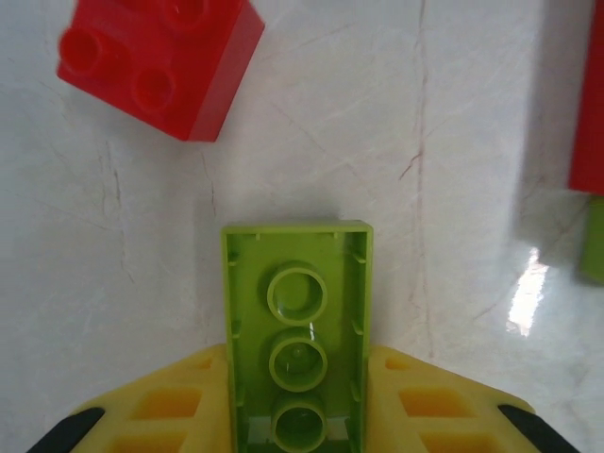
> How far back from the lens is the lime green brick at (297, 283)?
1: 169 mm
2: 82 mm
2
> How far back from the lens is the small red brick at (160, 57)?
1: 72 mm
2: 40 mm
1
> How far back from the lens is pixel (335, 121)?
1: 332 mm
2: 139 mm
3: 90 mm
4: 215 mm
3
